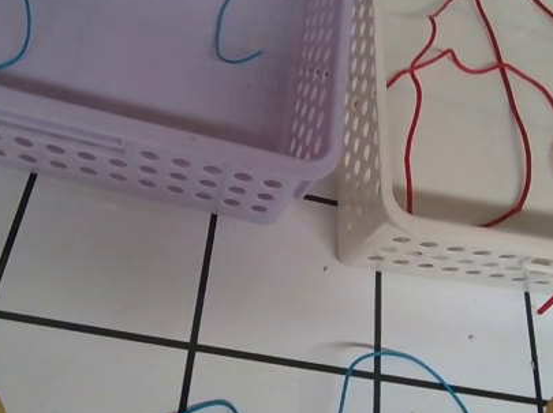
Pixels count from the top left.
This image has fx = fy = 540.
Along the viewing direction, how far away is the spot at (x=403, y=410)? Give it in cm. Tell me briefly. -> Close to 28.1 centimeters.
Along the viewing direction, how far away is the spot at (x=141, y=370)? Give it in cm. Tell me briefly. -> Close to 25.6 centimeters.
Along the viewing direction, how far away is the spot at (x=374, y=216)? Give it in cm. Tell me briefly. -> Close to 25.5 centimeters.
Along the viewing direction, how far away is the spot at (x=62, y=168)? Give it in cm. Tell me briefly. -> Close to 27.3 centimeters.
Along the viewing direction, how far away is the spot at (x=447, y=123)? Give it in cm. Tell me briefly. -> Close to 37.8 centimeters.
Along the viewing direction, how far away is the spot at (x=294, y=397)? Give it in cm. Tell me briefly. -> Close to 26.9 centimeters.
